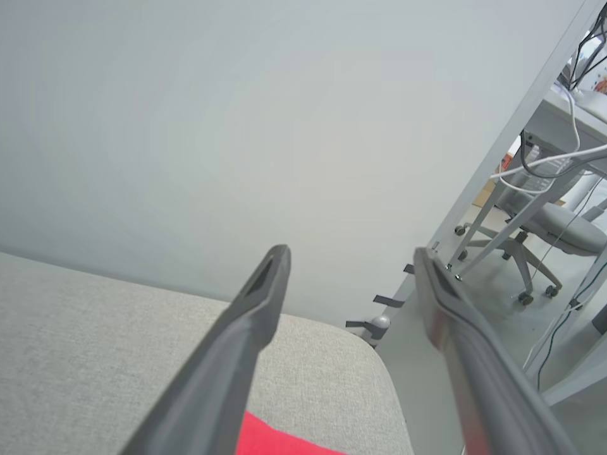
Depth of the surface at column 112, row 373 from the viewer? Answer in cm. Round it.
28

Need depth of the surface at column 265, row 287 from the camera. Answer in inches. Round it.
3

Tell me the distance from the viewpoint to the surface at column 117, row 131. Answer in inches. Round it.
19

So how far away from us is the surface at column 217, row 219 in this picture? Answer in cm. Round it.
55

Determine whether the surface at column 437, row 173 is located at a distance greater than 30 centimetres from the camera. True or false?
true

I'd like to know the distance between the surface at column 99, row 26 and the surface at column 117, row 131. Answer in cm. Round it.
14

